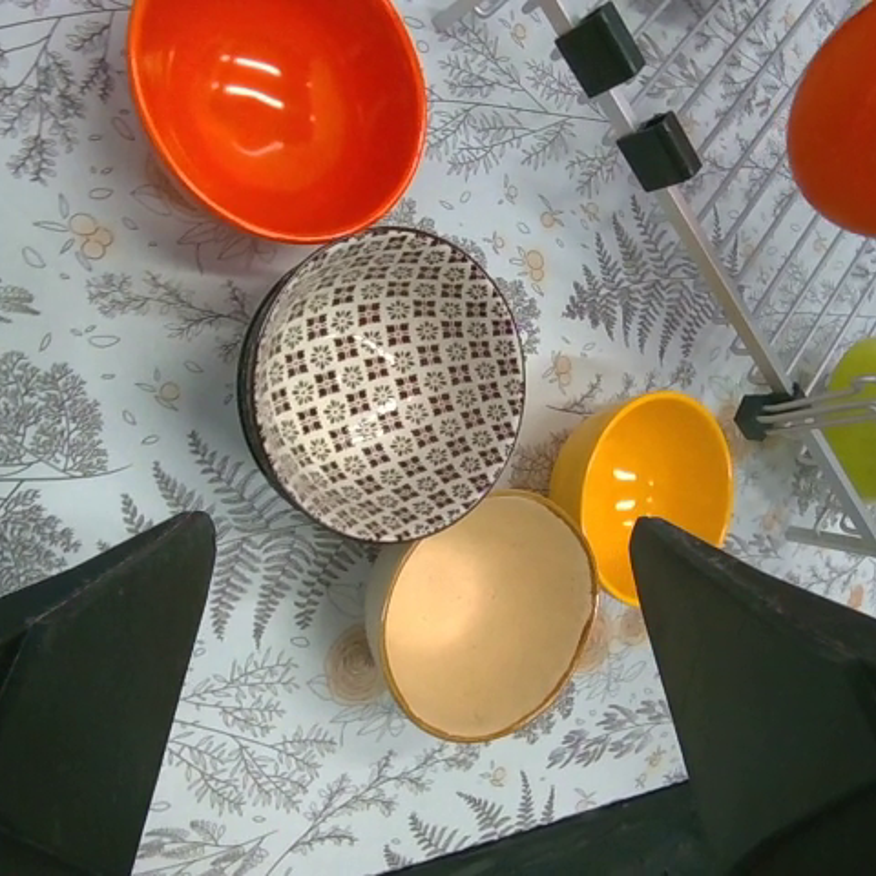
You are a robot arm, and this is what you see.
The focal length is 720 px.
Starting at the middle of the photo, does the path to the yellow-orange bowl located at 646,457 head towards or away from the left border?
A) away from
B) towards
A
Suppose the image were accidentally flipped left-to-right. On which side of centre would the yellow-orange bowl located at 646,457 then be, right or left?
A) right
B) left
B
